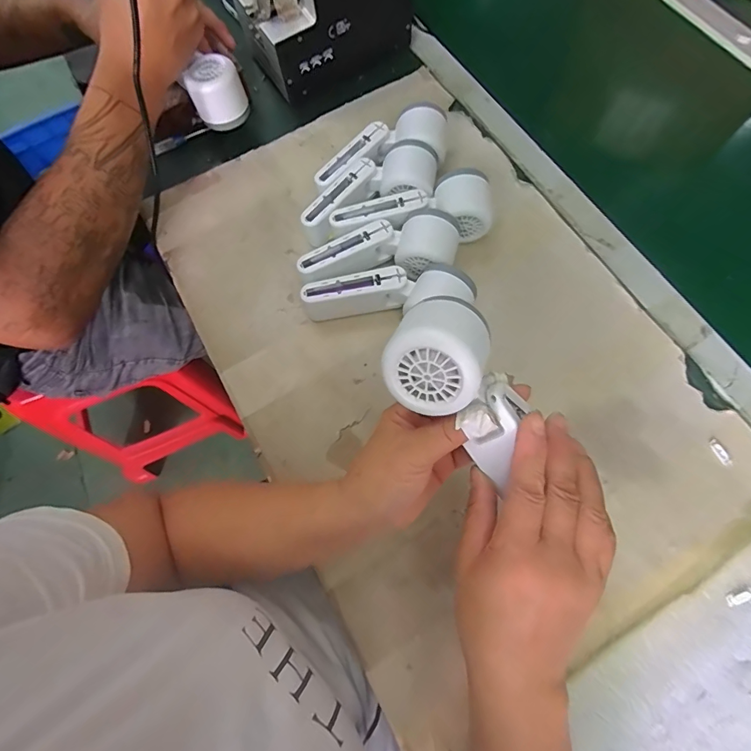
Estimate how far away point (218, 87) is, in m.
0.459
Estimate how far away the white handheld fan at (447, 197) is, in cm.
45.0
